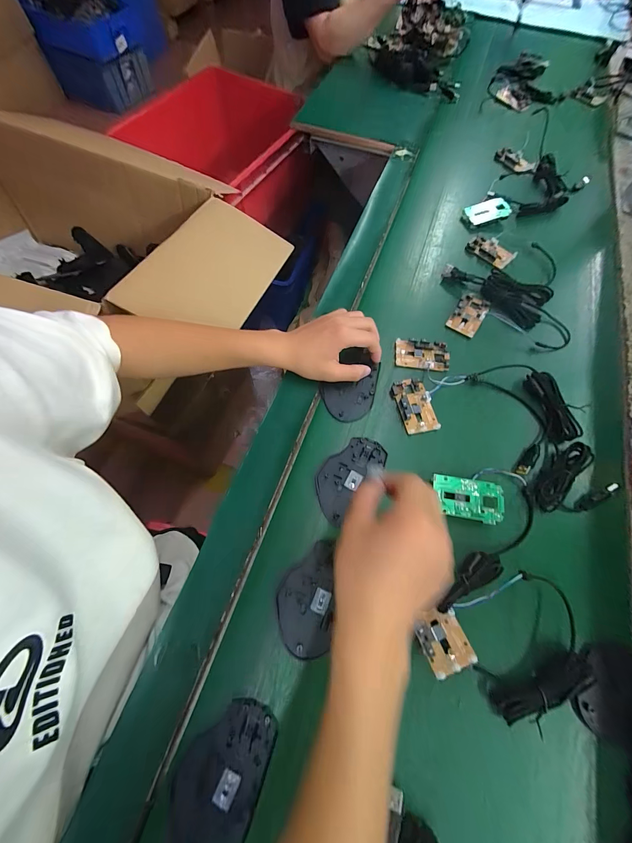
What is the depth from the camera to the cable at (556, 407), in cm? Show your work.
Edges: (531, 371), (570, 442)
True span parallel to the image plane ≈ 11.0 cm
Apparent span = √((570 − 531)² + (442 − 371)²) = 81 px
Focal length ≈ 310 px
Depth = focal length × true span / apparent span = 310 × 11.0 / 81 = 42.1 cm
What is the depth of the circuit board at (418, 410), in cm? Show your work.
Edges: (403, 379), (424, 433)
True span parallel to the image plane ≈ 7.7 cm
Apparent span = √((424 − 403)² + (433 − 379)²) = 58 px
Depth = focal length × true span / apparent span = 310 × 7.7 / 58 = 41.2 cm
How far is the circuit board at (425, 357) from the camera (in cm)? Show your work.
Edges: (394, 352), (449, 357)
True span parallel to the image plane ≈ 8.1 cm
Apparent span = √((449 − 394)² + (357 − 352)²) = 55 px
Depth = focal length × true span / apparent span = 310 × 8.1 / 55 = 45.7 cm
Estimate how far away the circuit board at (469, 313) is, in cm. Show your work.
Edges: (479, 298), (457, 333)
True span parallel to the image plane ≈ 6.5 cm
Apparent span = √((479 − 457)² + (333 − 298)²) = 41 px
Depth = focal length × true span / apparent span = 310 × 6.5 / 41 = 49.1 cm
